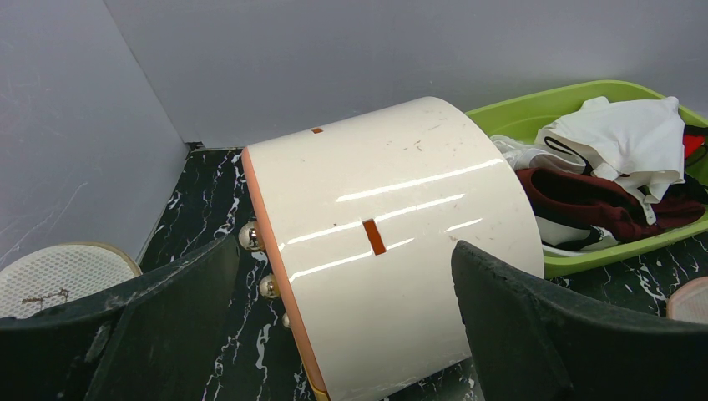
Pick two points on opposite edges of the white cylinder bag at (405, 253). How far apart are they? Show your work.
Real span ≈ 20.0 cm
Edge pixels: (358, 116), (445, 367)
Span in pixels = √((445 − 358)² + (367 − 116)²) = 266 px
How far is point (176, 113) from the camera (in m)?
0.644
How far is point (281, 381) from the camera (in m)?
0.393
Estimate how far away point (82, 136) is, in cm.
46.6
